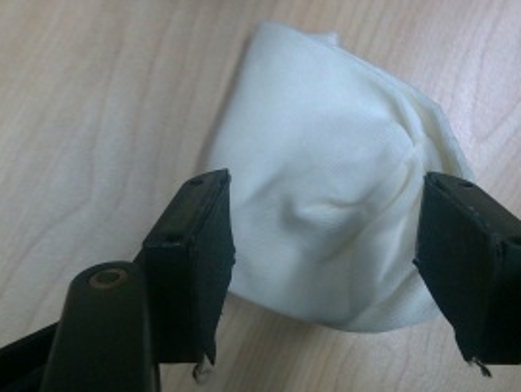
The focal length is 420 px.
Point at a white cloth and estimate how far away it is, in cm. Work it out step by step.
Position in the image: (330, 140)
Opposite edges: (302, 317), (364, 62)
Apparent size = √((364 − 302)² + (317 − 62)²) = 262 px
True size ≈ 8.9 cm
Depth = focal length × true size ÷ apparent size = 420 × 8.9 ÷ 262 = 14.3 cm
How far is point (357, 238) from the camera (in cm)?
13.9
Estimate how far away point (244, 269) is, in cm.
13.8
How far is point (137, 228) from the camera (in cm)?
15.0
